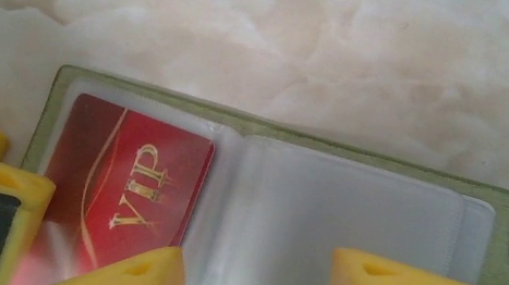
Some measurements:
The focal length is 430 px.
Measure how far the red credit card is from the gripper's fingertips.
roughly 6.4 centimetres

